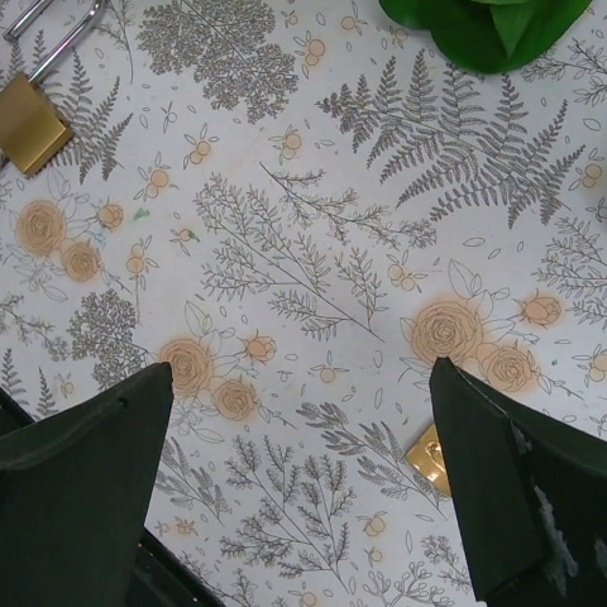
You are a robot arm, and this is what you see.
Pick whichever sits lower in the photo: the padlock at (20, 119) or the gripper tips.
The gripper tips.
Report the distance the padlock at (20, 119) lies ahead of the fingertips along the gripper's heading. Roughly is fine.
Around 23 centimetres.
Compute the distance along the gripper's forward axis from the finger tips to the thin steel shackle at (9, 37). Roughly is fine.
Around 29 centimetres.
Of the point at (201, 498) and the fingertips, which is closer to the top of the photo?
The fingertips.
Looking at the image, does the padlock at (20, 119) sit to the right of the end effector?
No.
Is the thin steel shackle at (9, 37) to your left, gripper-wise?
Yes.
